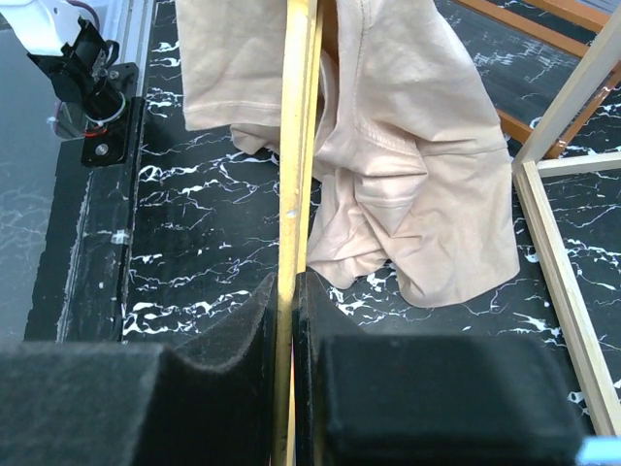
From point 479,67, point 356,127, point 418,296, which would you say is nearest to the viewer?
point 356,127

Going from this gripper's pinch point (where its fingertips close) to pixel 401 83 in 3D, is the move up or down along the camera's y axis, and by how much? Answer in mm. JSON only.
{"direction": "up", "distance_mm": 163}

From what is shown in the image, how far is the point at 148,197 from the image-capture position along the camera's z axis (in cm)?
54.3

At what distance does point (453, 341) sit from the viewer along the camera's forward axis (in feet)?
0.11

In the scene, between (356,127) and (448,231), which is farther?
(448,231)

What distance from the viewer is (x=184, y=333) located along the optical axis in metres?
0.46

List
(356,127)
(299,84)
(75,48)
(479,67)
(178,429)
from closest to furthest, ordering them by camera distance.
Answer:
(178,429)
(299,84)
(356,127)
(75,48)
(479,67)

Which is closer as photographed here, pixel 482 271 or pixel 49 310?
pixel 482 271

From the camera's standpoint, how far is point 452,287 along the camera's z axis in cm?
43.3

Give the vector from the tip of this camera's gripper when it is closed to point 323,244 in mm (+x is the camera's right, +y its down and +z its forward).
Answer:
(22, -8, 294)

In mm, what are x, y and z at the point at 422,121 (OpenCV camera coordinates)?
(121, -125, 414)

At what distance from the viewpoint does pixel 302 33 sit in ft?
0.39

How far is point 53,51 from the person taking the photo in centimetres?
46.3

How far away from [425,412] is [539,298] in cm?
48.0

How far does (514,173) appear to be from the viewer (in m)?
0.47

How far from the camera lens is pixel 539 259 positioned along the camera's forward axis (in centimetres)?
44.7

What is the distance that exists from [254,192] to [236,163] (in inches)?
2.27

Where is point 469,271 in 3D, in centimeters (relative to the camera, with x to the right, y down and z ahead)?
(18.3, 4.0, 44.1)

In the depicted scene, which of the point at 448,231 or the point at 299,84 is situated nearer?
the point at 299,84

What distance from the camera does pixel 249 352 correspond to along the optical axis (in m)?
0.08

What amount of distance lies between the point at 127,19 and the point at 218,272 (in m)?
0.54

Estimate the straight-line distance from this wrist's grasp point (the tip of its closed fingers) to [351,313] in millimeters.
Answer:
316

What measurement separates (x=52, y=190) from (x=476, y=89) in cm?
59.1

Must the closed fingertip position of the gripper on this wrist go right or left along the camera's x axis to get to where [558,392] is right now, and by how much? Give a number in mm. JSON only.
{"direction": "right", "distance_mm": 28}

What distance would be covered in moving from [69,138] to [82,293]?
0.27 metres

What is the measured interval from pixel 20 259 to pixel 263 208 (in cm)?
34.9

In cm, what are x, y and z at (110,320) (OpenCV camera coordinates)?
(-25.6, 10.7, 48.3)
